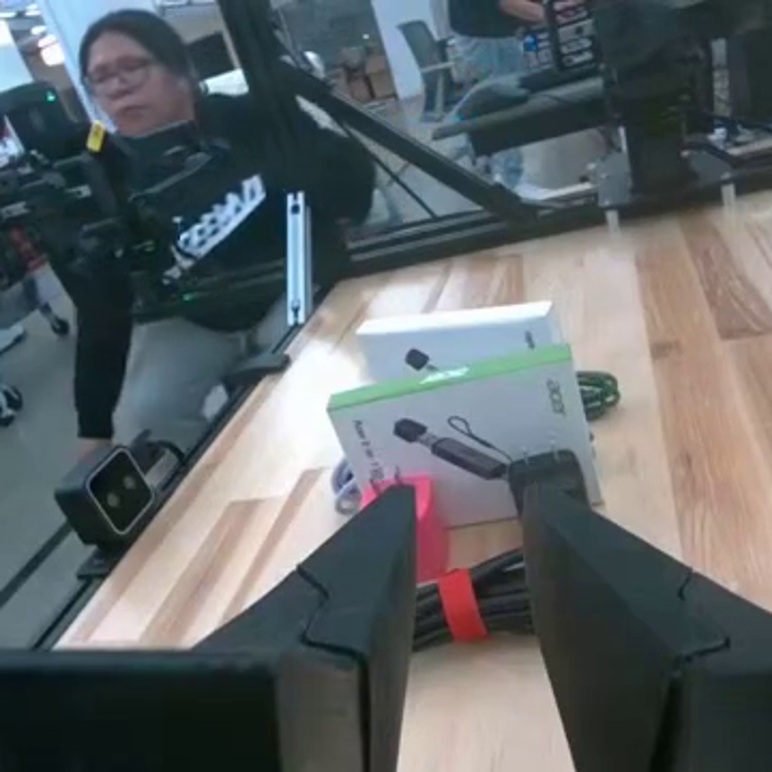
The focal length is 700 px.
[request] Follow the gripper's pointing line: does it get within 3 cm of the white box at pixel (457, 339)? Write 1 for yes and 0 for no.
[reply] 0
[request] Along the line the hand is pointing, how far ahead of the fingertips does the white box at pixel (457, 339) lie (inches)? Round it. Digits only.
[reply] 11
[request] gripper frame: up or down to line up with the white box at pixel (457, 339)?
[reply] down
